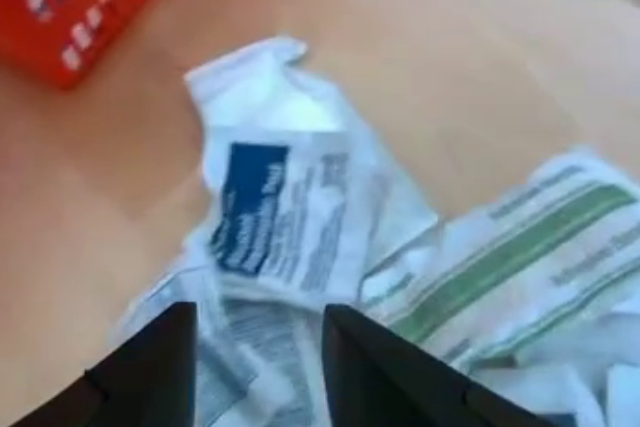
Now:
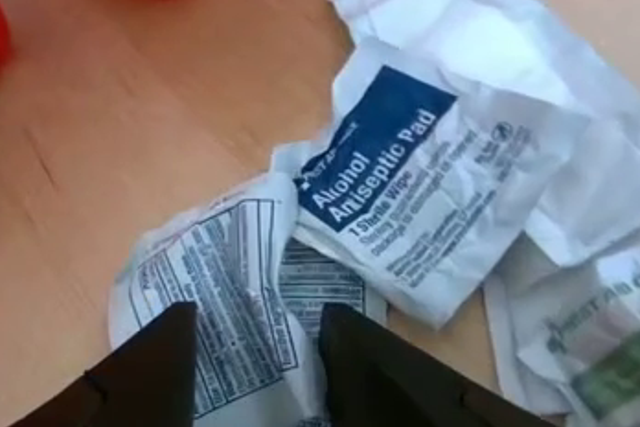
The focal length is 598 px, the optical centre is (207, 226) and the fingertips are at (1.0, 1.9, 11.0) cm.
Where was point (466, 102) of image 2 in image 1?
[296, 147]
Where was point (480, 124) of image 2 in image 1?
[312, 159]
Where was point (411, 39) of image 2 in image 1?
[246, 119]
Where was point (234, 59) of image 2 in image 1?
[123, 137]
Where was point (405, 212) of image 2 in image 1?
[294, 244]
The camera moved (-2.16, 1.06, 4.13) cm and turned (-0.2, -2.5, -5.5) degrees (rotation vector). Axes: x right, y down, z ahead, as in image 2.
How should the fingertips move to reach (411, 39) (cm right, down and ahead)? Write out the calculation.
In image 1: (246, 119)
Lens distortion: small
Without the rotation = (246, 119) rotated by (0.2, 2.5, 5.5) degrees = (283, 122)
Shift in x = 283 − 411 = -128 px
Pixels from centre = 283 − 207 = 76 px
Depth = (focal length × move right − pixels from centre × move ahead) ÷ shift = (598 × (-2.16) − 76 × 4.13) ÷ (-128) = (-1291.68 − 313.88) ÷ (-128) = -1605.56 ÷ (-128) = 12.5 cm
Right of the camera = (x − centre x) × depth ÷ focal length = (411 − 207) × 12.5 ÷ 598 = 4.3 cm
Down from the camera = (y − centre y) × depth ÷ focal length = (39 − 226) × 12.5 ÷ 598 = -3.9 cm
From the fingertips = (right, down, depth) − fingertips = (4.3, -3.9, 12.5) − (1.0, 1.9, 11.0) = (3.3, -5.8, 1.5) cm
Between the fingers? no
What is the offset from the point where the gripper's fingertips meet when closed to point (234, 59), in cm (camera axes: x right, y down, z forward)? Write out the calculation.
In image 1: (123, 137)
Lens distortion: small
Without the rotation = (123, 137) rotated by (0.2, 2.5, 5.5) degrees = (158, 129)
Shift in x = 158 − 234 = -76 px
Pixels from centre = 158 − 207 = -49 px
Depth = (focal length × move right − pixels from centre × move ahead) ÷ shift = (598 × (-2.16) − (-49) × 4.13) ÷ (-76) = (-1291.68 − (-202.37)) ÷ (-76) = -1089.31 ÷ (-76) = 14.3 cm
Right of the camera = (x − centre x) × depth ÷ focal length = (234 − 207) × 14.3 ÷ 598 = 0.6 cm
Down from the camera = (y − centre y) × depth ÷ focal length = (59 − 226) × 14.3 ÷ 598 = -4.0 cm
From the fingertips = (right, down, depth) − fingertips = (0.6, -4.0, 14.3) − (1.0, 1.9, 11.0) = (-0.4, -5.9, 3.3) cm
Between the fingers? no
